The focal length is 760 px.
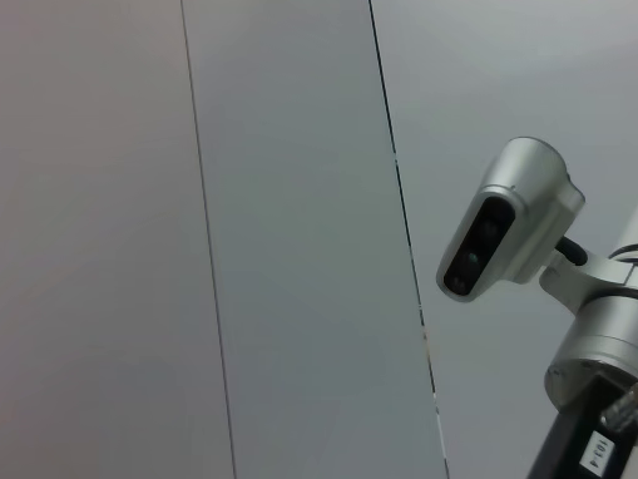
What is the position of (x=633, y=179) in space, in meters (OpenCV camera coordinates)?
(0.347, -0.066, 0.844)

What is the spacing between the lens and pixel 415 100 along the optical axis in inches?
37.66

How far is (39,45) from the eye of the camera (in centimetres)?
54.1

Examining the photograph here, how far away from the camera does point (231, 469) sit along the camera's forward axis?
2.032ft

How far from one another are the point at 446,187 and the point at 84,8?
0.505 metres

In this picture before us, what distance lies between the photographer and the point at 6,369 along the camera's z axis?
47.1 cm

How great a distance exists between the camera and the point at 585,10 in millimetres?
865

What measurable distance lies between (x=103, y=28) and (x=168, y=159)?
0.366ft

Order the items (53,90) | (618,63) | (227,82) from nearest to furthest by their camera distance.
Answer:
(53,90)
(227,82)
(618,63)

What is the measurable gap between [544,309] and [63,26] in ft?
2.000

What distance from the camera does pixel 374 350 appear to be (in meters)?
0.844

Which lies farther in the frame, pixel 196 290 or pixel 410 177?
pixel 410 177

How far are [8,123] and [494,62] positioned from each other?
59.3 cm

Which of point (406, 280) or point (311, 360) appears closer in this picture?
point (311, 360)

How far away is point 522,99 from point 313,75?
251 mm

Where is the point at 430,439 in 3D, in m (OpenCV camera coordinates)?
(0.134, 0.240, 0.917)

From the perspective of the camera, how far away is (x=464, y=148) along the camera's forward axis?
933mm

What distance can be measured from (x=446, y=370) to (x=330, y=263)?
25.3 cm

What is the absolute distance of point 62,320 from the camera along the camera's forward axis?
20.12 inches

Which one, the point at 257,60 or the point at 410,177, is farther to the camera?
the point at 410,177

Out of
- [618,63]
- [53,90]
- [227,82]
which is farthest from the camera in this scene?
[618,63]

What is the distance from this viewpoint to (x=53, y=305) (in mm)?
508

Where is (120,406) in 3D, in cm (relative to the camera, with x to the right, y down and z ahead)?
(-13.8, 11.7, 53.9)
